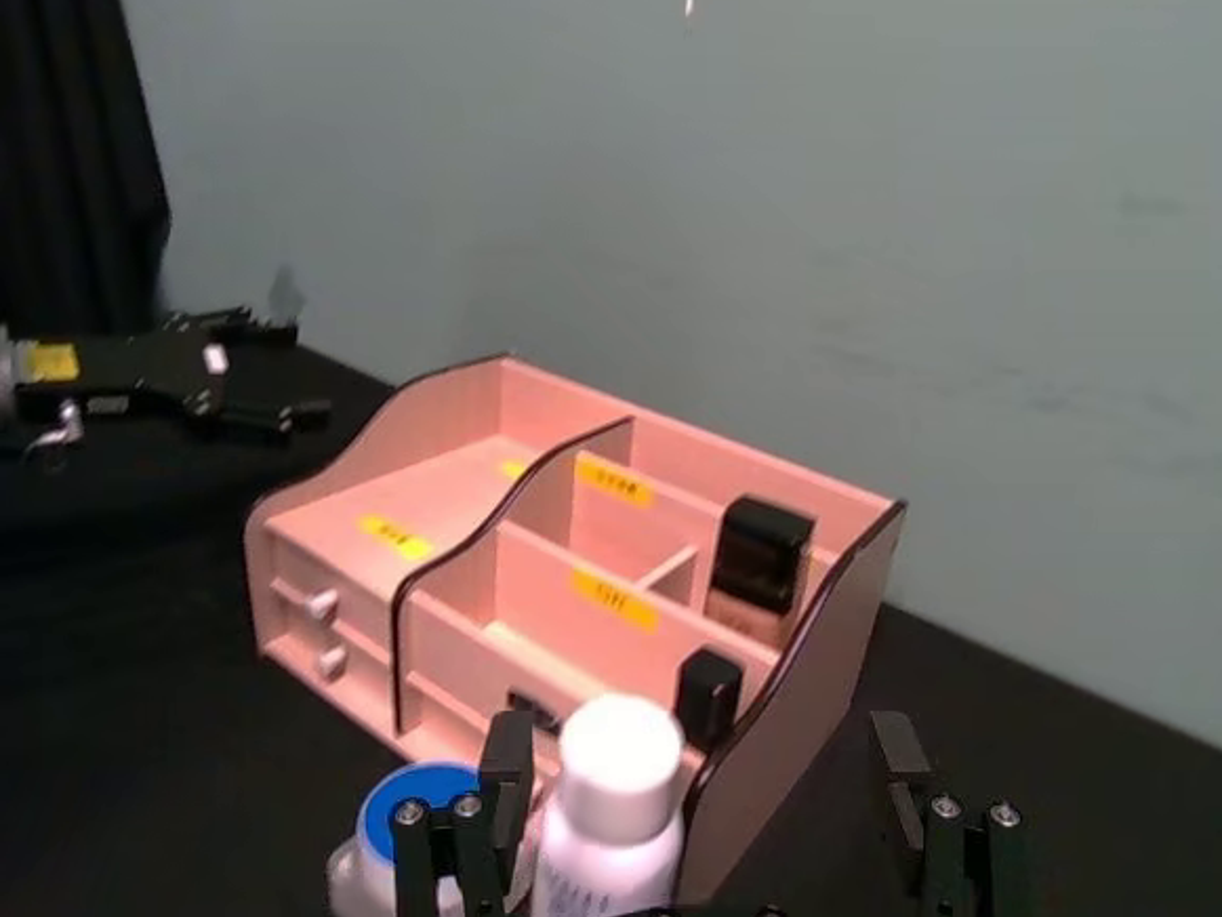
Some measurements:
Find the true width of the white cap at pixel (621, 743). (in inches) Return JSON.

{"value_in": 1.2}

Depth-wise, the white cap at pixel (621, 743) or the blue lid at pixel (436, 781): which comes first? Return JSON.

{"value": "white cap"}

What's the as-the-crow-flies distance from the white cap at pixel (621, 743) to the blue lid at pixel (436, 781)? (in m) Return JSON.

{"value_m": 0.126}

